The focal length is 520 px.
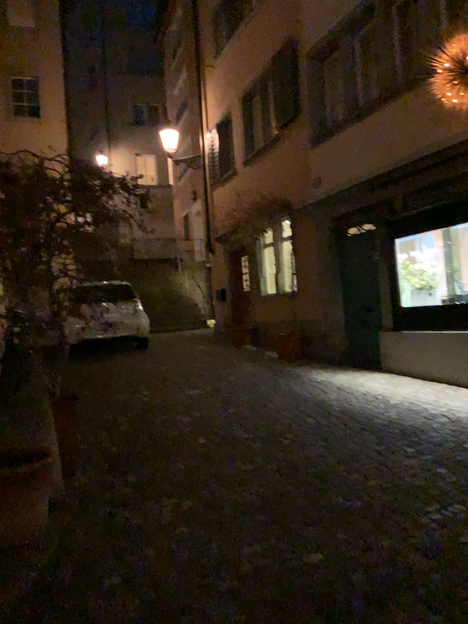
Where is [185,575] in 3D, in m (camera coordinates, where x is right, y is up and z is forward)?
(-0.23, -1.29, 2.47)

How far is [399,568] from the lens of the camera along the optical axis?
93.1 inches

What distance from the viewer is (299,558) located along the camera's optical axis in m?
2.51

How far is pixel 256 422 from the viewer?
16.3ft

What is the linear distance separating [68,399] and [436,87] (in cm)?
408

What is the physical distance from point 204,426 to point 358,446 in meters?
1.54

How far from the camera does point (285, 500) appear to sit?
3209 mm

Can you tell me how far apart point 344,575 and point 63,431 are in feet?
7.30

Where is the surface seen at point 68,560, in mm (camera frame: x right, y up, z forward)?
(-836, -1296, 2629)

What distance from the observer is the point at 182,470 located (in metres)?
3.88

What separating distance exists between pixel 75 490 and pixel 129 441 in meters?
1.19

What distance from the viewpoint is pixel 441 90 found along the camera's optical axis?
455cm

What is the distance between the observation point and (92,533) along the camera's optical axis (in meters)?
2.92

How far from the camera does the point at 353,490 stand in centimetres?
329

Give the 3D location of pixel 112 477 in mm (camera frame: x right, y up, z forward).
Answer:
(-890, -1271, 3816)

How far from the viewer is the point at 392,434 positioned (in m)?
4.31
